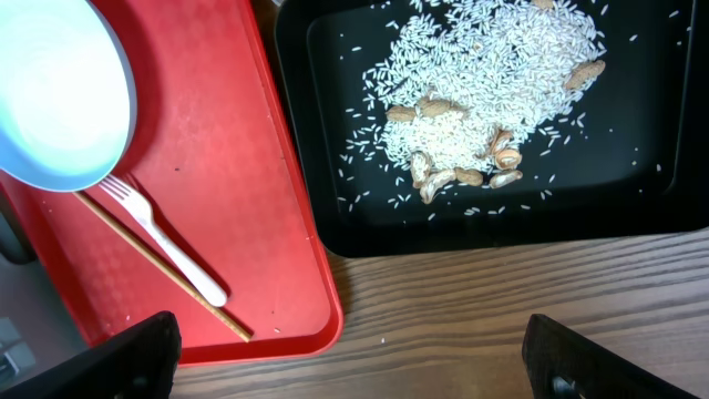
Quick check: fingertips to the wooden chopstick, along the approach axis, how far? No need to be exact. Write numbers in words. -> twenty-three centimetres
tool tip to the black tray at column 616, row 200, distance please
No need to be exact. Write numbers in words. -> twenty-six centimetres
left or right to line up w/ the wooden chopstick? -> left
